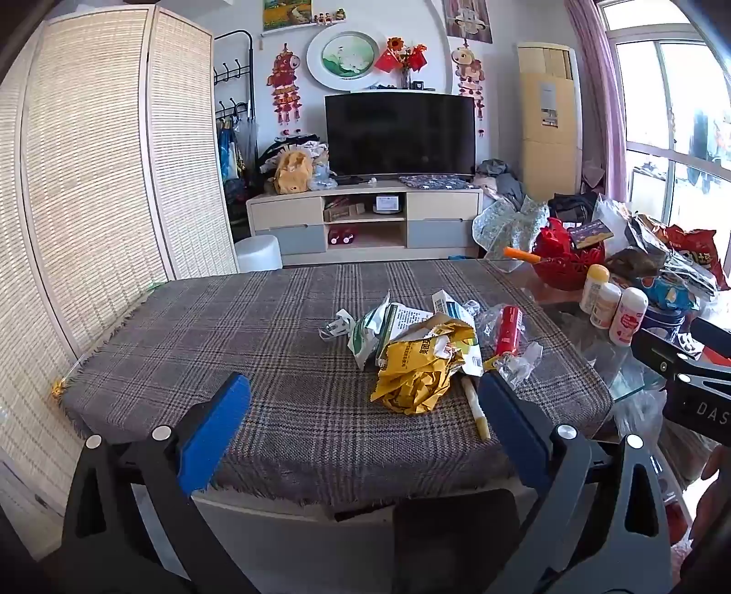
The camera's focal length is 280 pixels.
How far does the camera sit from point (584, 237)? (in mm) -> 519 mm
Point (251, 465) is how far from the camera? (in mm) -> 271 mm
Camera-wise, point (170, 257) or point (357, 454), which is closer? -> point (357, 454)
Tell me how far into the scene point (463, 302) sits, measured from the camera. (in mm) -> 544 mm
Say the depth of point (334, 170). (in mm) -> 1886 mm
